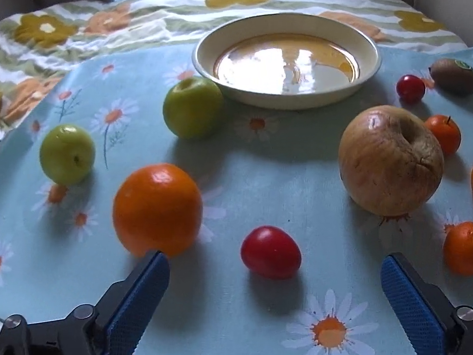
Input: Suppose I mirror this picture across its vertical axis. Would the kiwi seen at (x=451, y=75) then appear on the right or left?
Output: Left
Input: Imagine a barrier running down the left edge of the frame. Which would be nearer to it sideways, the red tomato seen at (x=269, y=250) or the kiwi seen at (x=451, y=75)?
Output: The red tomato
